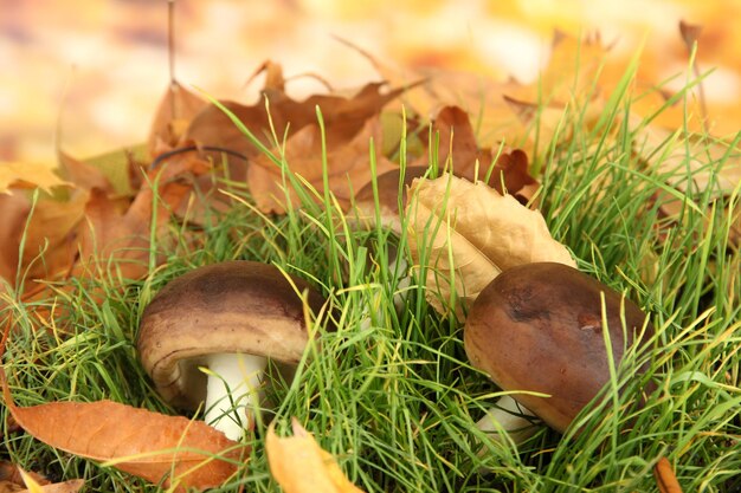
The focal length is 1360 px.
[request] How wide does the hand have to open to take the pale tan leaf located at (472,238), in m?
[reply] 0.060 meters
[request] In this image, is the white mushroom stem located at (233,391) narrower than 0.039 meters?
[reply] yes
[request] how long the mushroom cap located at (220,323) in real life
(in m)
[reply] 0.067 meters
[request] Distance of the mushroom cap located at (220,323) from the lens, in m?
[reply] 0.484 meters
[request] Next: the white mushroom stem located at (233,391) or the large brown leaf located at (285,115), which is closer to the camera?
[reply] the white mushroom stem
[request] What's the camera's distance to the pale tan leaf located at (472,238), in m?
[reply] 0.513 meters
